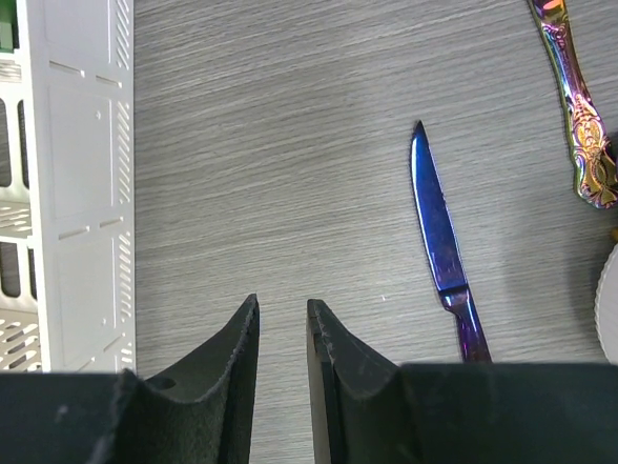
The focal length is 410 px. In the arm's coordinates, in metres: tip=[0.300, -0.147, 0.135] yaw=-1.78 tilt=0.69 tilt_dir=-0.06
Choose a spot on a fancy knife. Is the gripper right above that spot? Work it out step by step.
Fancy knife: at (596, 184)
Spot straight below the gripper: (310, 246)
Error right in the picture ≈ 0.165 m
Error up in the picture ≈ 0.041 m
Picture right, in the arm's axes = (cos(yaw), sin(yaw)) = (cos(-1.78), sin(-1.78)) = (-0.208, -0.978)
Picture up, in the arm's axes = (-sin(yaw), cos(yaw)) = (0.978, -0.208)
Move = error right × picture right + error up × picture up = 0.165 × (-0.208, -0.978) + 0.041 × (0.978, -0.208) = (0.006, -0.170) m
Goal = tip + move = (0.300, -0.147) + (0.006, -0.170) = (0.306, -0.317) m
Distance to move = √(0.006² + (-0.170)²) = 0.170 m
Lined up (within 0.02 m)? 0.170 ≥ 0.02, so no
